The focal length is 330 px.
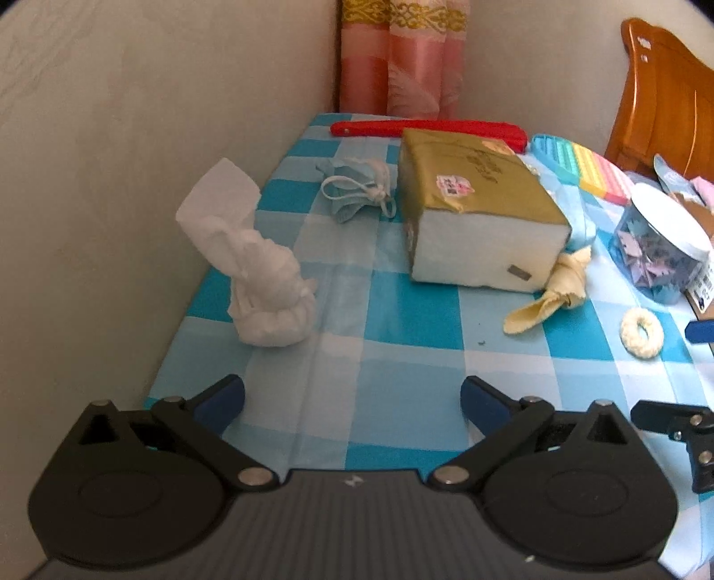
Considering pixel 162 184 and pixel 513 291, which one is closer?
pixel 162 184

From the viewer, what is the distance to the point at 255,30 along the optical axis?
0.635ft

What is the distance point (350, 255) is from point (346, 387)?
9.8 centimetres

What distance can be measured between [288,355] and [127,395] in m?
0.089

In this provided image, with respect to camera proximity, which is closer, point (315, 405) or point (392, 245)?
point (315, 405)

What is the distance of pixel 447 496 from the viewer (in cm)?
5.2

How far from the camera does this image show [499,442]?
7.0 centimetres

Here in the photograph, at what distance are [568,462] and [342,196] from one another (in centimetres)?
21.3

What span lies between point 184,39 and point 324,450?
223 millimetres

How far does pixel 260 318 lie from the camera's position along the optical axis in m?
0.153

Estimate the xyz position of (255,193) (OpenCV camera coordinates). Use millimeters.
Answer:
(-48, -52, 152)

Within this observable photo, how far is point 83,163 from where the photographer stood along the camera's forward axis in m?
0.089

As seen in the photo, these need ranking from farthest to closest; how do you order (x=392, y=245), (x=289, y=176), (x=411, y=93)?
(x=411, y=93), (x=289, y=176), (x=392, y=245)

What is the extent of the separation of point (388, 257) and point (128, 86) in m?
0.188

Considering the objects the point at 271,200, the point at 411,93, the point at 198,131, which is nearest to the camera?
the point at 198,131

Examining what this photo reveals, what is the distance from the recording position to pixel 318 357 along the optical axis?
0.554 ft

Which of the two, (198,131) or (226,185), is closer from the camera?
(226,185)

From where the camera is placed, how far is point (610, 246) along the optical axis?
249 millimetres

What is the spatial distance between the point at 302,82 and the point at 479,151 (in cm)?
26.2

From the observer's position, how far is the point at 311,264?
218mm

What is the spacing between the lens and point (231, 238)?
0.456 ft

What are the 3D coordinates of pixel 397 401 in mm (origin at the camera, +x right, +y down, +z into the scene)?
(21, 48, 153)

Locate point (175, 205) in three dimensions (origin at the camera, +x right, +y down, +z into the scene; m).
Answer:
(-0.101, -0.053, 0.163)
